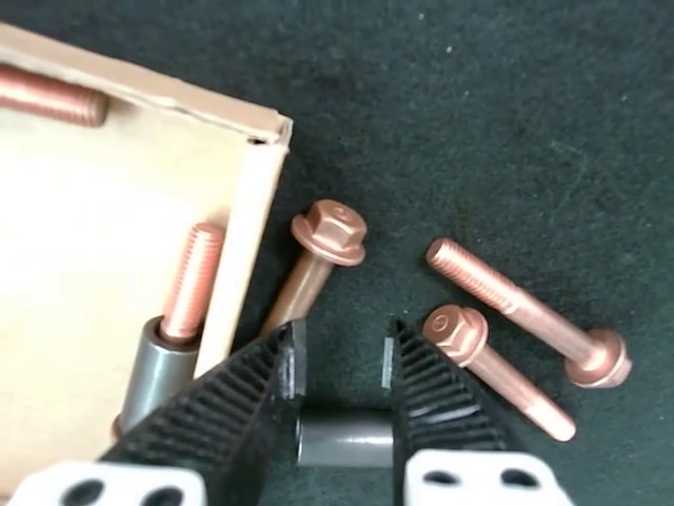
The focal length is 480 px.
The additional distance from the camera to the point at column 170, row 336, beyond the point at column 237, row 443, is 4.6 centimeters.
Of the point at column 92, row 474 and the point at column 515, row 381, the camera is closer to the point at column 92, row 474.
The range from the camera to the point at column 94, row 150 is 12.4 centimeters.
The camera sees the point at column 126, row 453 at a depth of 7.8 centimeters.
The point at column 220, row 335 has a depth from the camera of 12.2 centimeters.
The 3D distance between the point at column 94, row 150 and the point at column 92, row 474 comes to 8.2 centimeters.
